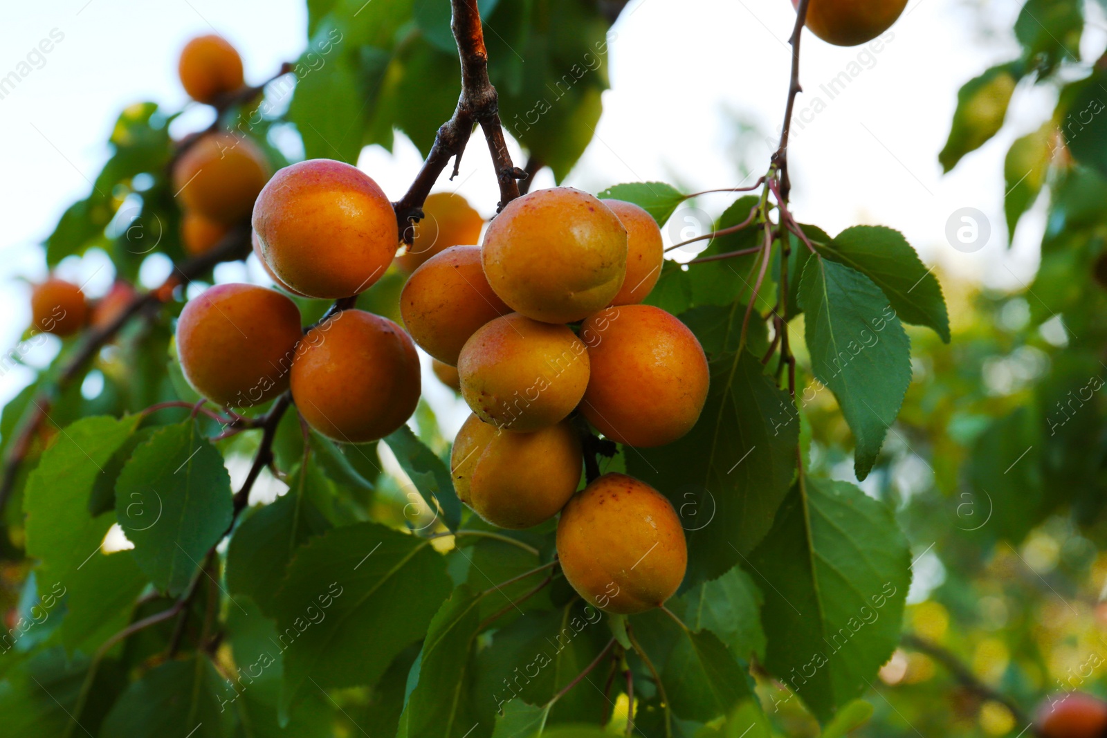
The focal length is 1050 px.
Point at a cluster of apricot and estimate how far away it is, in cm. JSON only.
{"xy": [560, 380], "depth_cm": 28.1}
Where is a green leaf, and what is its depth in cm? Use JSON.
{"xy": [831, 592], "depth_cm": 36.5}
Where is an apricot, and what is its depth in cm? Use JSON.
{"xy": [326, 228], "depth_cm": 30.6}
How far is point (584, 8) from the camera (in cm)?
46.6
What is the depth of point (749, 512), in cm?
32.4
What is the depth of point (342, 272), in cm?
31.1
